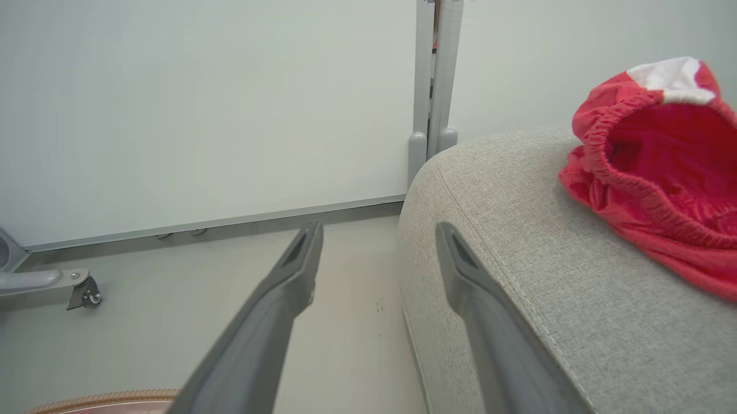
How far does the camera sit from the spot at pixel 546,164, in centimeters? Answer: about 26.2 cm
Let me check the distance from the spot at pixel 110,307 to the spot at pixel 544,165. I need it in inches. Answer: about 32.3 in
